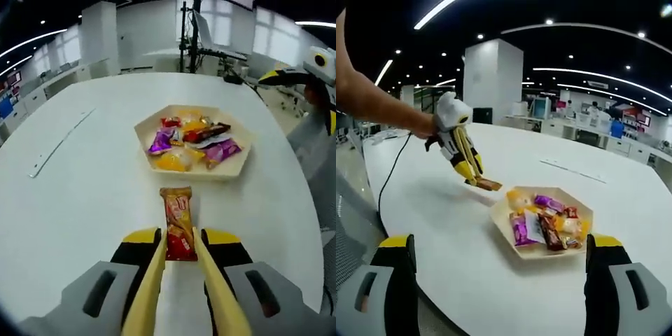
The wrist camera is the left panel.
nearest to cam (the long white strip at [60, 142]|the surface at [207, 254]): surface at [207, 254]
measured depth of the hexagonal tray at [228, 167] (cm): 22.2
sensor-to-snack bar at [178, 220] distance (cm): 13.9
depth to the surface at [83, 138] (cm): 31.1
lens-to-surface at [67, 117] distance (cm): 40.9
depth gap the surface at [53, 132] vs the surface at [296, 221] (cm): 19.9
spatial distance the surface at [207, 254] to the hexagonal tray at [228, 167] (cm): 17.4
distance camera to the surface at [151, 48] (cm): 324.3
